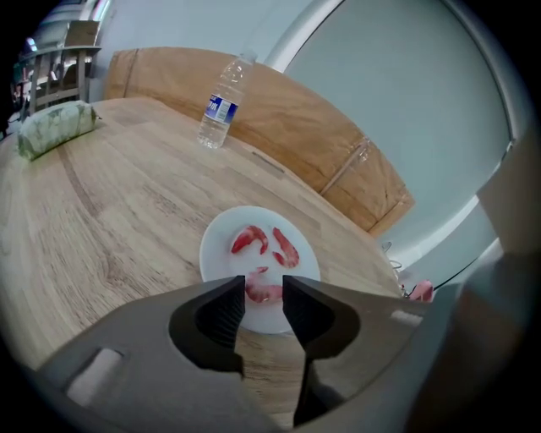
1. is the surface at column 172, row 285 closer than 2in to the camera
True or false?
false
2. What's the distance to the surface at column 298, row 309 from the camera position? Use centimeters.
Its depth is about 7.5cm.
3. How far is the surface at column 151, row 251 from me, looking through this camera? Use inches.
About 3.5in.
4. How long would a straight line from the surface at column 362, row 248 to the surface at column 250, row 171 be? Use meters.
It's about 0.417m.
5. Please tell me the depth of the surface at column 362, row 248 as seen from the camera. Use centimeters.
It's roughly 36.2cm from the lens.
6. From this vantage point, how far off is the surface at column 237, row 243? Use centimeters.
Looks like 13.5cm.
